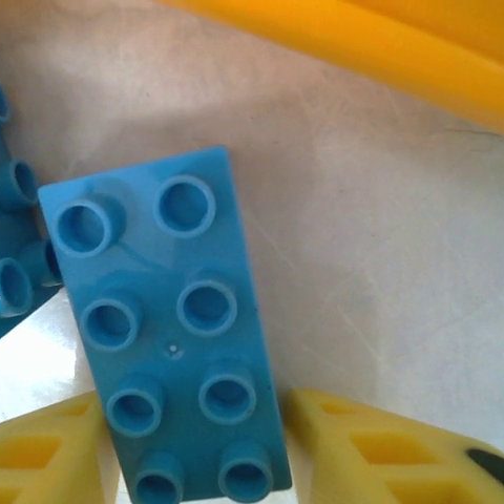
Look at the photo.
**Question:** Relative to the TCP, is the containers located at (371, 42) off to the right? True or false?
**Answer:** true

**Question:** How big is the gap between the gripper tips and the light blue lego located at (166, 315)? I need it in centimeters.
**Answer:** 3.5 centimeters

